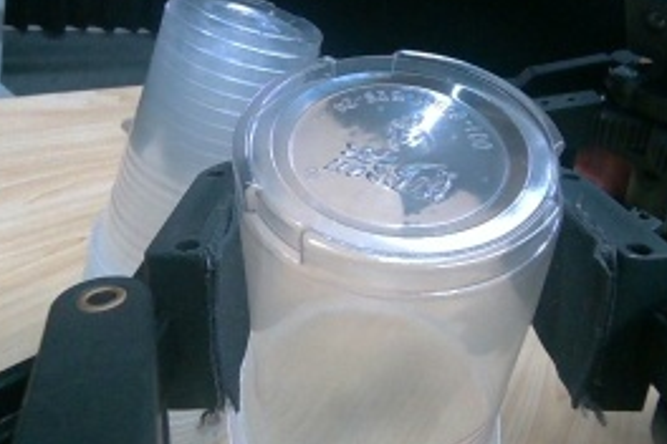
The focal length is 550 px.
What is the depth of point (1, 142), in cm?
39.9
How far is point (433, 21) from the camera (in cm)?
105.8
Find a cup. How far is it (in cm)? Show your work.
Pixel: (397, 152)
Opposite edges: (245, 269), (543, 271)
Apparent size = √((543 - 245)² + (271 - 269)²) = 298 px
Real size ≈ 4.5 cm
Depth = focal length · real size / apparent size = 550 · 4.5 / 298 = 8.3 cm
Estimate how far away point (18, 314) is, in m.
0.272
